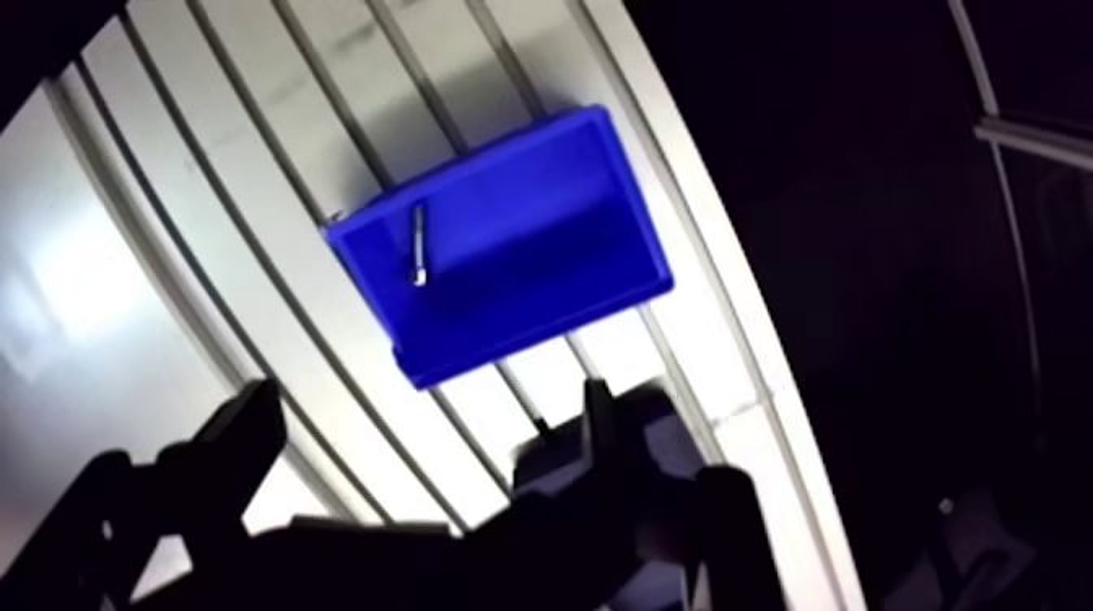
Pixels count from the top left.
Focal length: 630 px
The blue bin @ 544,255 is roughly 10.2 centimeters across.
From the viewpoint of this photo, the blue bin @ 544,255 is 37.9 centimeters away.
